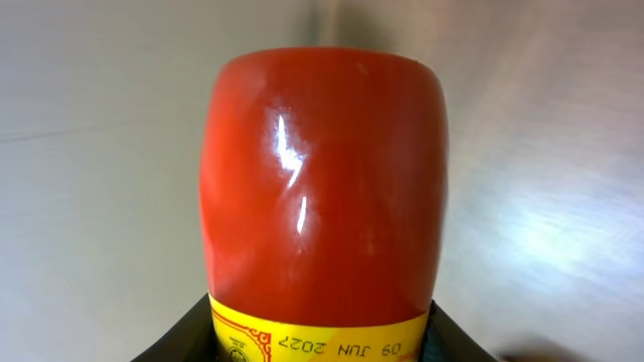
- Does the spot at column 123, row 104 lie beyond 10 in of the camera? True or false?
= true
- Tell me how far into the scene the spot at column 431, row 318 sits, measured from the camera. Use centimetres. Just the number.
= 7.1
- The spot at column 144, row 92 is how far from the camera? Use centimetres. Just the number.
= 35.5
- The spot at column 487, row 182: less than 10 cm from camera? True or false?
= false
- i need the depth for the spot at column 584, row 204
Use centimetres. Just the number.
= 18.4
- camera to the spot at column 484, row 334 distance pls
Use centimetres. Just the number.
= 28.3
